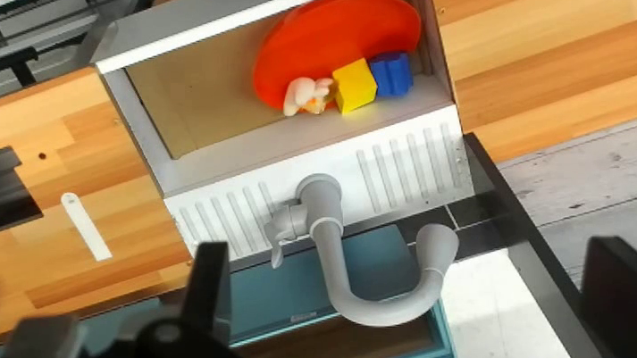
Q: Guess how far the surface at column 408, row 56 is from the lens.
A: 72.7 cm
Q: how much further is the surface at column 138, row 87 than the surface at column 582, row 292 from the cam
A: 57.1 cm
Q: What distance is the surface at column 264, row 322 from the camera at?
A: 67.3 cm
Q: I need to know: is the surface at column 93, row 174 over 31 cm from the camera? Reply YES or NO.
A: YES
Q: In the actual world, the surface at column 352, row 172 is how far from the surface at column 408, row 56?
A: 14.2 cm
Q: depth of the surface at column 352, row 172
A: 72.4 cm
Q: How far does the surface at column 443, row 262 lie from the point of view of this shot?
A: 61.2 cm
